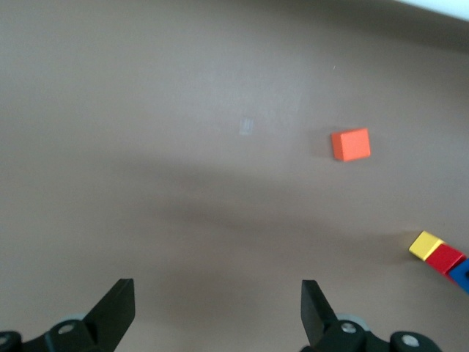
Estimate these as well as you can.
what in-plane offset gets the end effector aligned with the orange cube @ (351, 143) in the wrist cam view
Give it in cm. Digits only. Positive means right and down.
21, -10

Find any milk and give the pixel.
not found

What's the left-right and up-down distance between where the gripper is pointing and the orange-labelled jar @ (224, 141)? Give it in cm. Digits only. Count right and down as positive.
not in this picture

